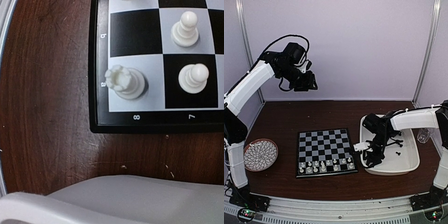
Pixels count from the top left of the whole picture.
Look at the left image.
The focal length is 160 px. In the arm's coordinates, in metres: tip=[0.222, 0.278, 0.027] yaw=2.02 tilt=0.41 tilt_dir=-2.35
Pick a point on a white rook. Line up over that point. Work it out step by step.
White rook: at (124, 82)
Where the gripper would land: (139, 183)
Error right in the image ≈ 0.000 m
Error up in the image ≈ 0.067 m
Image right, in the arm's axes = (cos(yaw), sin(yaw)) = (cos(2.02), sin(2.02)) = (-0.434, 0.901)
Image up, in the arm's axes = (-sin(yaw), cos(yaw)) = (-0.901, -0.434)
Move = error right × image right + error up × image up = 0.000 × (-0.434, 0.901) + 0.067 × (-0.901, -0.434) = (-0.060, -0.029) m
Target = tip + move = (0.222, 0.278) + (-0.060, -0.029) = (0.162, 0.249) m
Distance to move = √((-0.060)² + (-0.029)²) = 0.067 m
Lined up before moving (within 0.02 m)? 0.067 ≥ 0.02, so no
